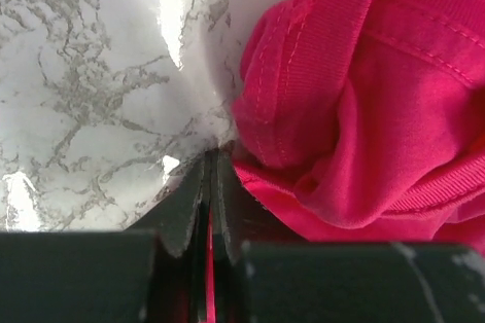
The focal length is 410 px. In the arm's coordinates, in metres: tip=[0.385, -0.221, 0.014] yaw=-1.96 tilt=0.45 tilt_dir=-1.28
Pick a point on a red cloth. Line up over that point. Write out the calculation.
Red cloth: at (394, 69)
Spot straight below the gripper: (207, 157)
Gap right in the picture ≈ 0.038 m
Gap up in the picture ≈ 0.050 m
Picture right, in the arm's axes = (cos(yaw), sin(yaw)) = (cos(-1.96), sin(-1.96)) = (-0.379, -0.925)
Picture up, in the arm's axes = (-sin(yaw), cos(yaw)) = (0.925, -0.379)
Move = gap right · picture right + gap up · picture up = 0.038 · (-0.379, -0.925) + 0.050 · (0.925, -0.379) = (0.032, -0.054) m
Goal = tip + move = (0.385, -0.221) + (0.032, -0.054) = (0.417, -0.275) m
Length of the move = √(0.032² + (-0.054)²) = 0.063 m
Lined up already (within 0.02 m)? 0.063 ≥ 0.02, so no
